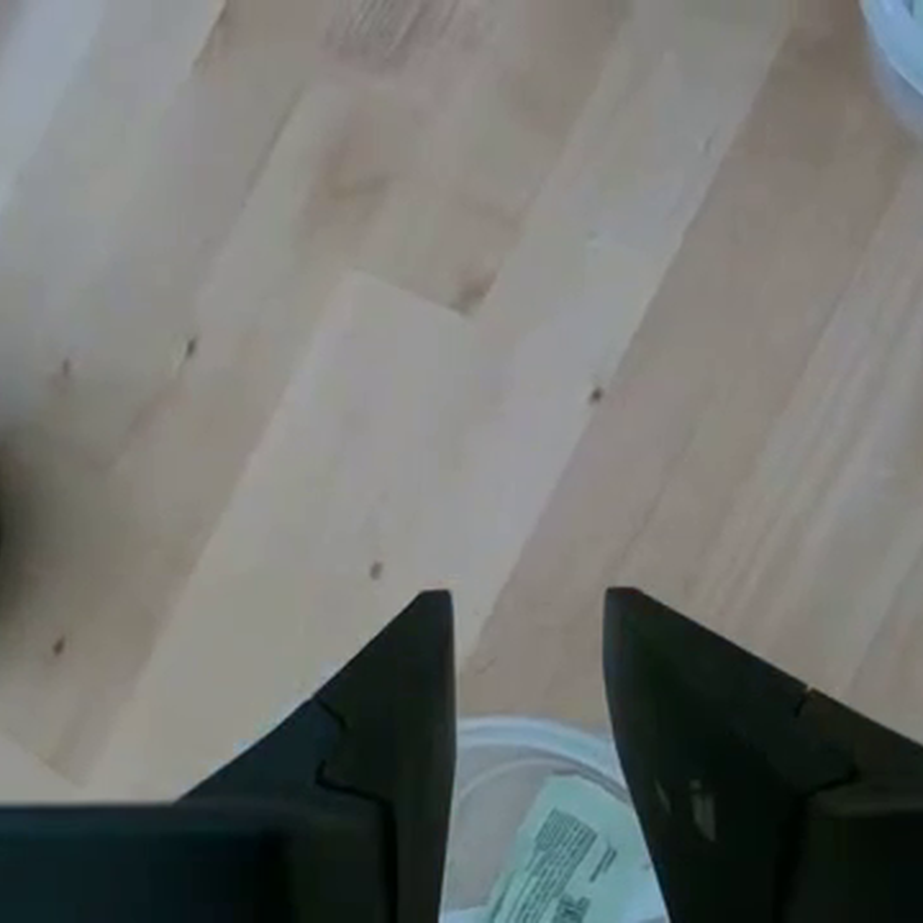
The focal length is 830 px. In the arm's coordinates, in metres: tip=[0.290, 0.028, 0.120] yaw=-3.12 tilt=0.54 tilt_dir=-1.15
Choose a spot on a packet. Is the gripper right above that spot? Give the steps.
Packet: at (547, 867)
Spot straight below the gripper: (587, 601)
Gap right in the picture ≈ -0.013 m
Gap up in the picture ≈ -0.072 m
Picture right, in the arm's axes = (cos(yaw), sin(yaw)) = (cos(-3.12), sin(-3.12)) = (-1.000, -0.022)
Picture up, in the arm's axes = (-sin(yaw), cos(yaw)) = (0.022, -1.000)
Move = gap right · picture right + gap up · picture up = -0.013 · (-1.000, -0.022) + (-0.072) · (0.022, -1.000) = (0.011, 0.072) m
Target = tip + move = (0.290, 0.028) + (0.011, 0.072) = (0.301, 0.100) m
Distance to move = √(0.011² + 0.072²) = 0.073 m
Lined up (within 0.02 m)? 0.073 ≥ 0.02, so no
